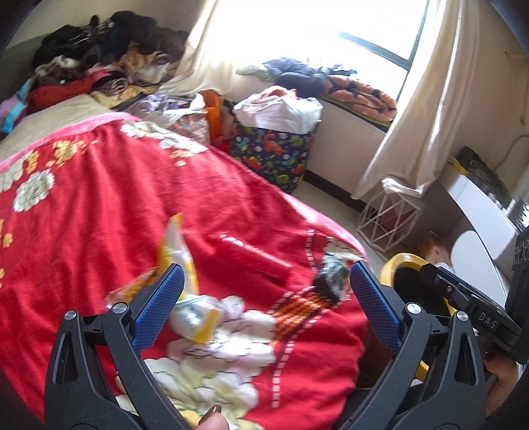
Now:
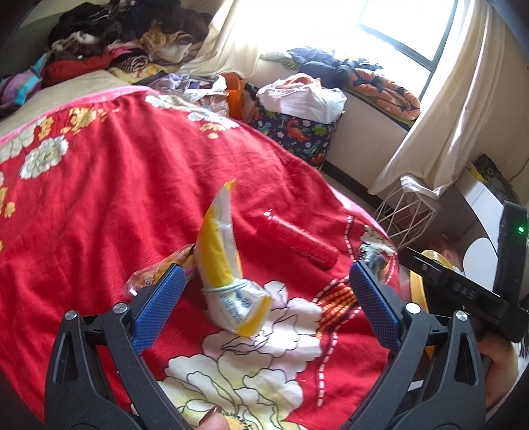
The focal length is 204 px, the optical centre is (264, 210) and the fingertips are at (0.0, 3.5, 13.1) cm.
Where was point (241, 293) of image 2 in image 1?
[194, 307]
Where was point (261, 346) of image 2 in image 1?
[215, 351]
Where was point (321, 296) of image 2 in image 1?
[276, 307]
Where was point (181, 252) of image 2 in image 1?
[146, 274]
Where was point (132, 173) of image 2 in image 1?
[108, 206]
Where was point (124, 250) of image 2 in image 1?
[103, 274]
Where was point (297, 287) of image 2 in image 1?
[252, 300]
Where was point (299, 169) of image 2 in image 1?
[260, 189]
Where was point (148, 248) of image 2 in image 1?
[121, 271]
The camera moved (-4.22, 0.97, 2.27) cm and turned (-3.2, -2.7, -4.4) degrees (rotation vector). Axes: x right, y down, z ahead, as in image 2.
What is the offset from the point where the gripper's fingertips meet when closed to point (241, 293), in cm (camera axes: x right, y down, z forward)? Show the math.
Same point in image 1: (194, 307)
Lens distortion: too large to triangulate
Depth by eye ≈ 13.9 cm
Right of the camera ≈ -1.6 cm
Down from the camera ≈ 6.0 cm
Offset = (right, down, depth) − fingertips = (-1.6, 6.0, 13.9) − (0.0, 3.5, 13.1) = (-1.6, 2.5, 0.8) cm
Between the fingers? no
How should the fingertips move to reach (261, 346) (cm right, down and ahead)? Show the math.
Same point in image 1: (215, 351)
Lens distortion: too large to triangulate
Depth by eye ≈ 12.6 cm
Right of the camera ≈ -0.2 cm
Down from the camera ≈ 10.0 cm
Offset = (right, down, depth) − fingertips = (-0.2, 10.0, 12.6) − (0.0, 3.5, 13.1) = (-0.2, 6.5, -0.5) cm
Between the fingers? no
